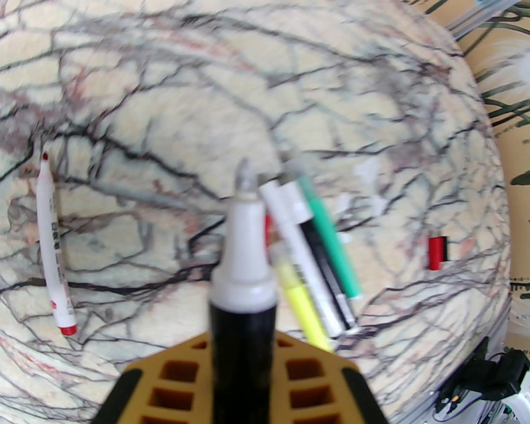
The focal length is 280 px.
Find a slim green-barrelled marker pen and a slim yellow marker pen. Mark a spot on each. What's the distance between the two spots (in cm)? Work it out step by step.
Slim green-barrelled marker pen: at (324, 225), depth ≈ 20.9 cm
Slim yellow marker pen: at (297, 293), depth ≈ 19.6 cm
Difference across the image ≈ 5.5 cm
Depth difference = 20.9 - 19.6 = 1.3 cm
Distance = √(difference across the image² + depth difference²) = √(5.5² + 1.3²) = 5.7 cm
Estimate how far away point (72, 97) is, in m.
0.176
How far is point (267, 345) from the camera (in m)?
0.050
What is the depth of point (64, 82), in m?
0.175
